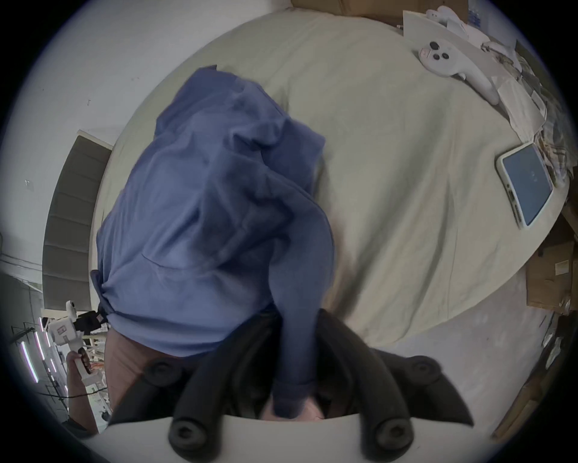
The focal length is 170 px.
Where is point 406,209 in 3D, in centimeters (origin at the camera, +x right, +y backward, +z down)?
(8.1, -9.9, -1.5)

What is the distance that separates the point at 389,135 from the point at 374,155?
2.6cm

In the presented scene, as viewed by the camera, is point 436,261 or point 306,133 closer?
point 436,261

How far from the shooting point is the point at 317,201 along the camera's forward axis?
12.2 cm

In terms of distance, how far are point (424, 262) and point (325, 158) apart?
10.5 cm

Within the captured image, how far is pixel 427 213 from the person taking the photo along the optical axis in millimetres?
93

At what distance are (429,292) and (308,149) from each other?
5.60 inches

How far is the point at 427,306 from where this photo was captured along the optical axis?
8.8 cm

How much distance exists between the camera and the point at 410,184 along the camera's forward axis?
100 mm

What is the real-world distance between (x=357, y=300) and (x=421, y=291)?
0.05 m

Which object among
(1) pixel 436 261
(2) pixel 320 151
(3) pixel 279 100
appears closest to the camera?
(1) pixel 436 261

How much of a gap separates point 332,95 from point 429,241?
6.19 inches

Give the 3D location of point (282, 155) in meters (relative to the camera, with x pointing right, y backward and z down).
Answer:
(-0.005, -0.132, -0.063)

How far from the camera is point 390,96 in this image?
0.371 feet

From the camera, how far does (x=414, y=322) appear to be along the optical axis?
91mm

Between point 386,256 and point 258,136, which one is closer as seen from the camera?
point 386,256

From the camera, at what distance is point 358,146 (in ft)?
0.39

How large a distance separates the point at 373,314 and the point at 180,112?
0.31 metres

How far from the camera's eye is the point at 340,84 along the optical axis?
0.430ft

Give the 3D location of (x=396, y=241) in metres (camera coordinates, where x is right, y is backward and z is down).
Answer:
(0.072, -0.099, 0.007)

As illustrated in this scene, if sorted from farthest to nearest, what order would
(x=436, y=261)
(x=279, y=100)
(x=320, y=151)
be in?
(x=279, y=100)
(x=320, y=151)
(x=436, y=261)

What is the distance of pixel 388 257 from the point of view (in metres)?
0.10

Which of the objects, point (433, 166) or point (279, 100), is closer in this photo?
point (433, 166)
